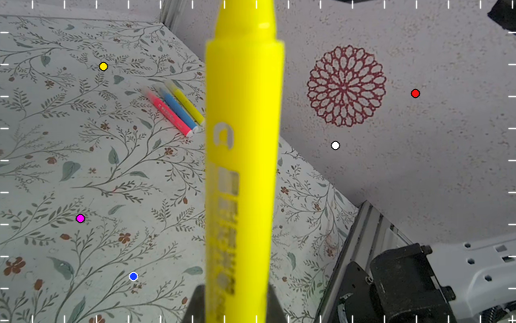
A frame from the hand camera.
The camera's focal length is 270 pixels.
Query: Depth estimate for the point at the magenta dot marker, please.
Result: approximately 310 millimetres
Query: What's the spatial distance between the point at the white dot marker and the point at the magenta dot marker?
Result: approximately 547 millimetres
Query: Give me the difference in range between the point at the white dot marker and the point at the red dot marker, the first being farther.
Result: approximately 115 millimetres
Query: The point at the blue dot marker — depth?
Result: approximately 305 millimetres
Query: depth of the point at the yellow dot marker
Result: approximately 498 millimetres
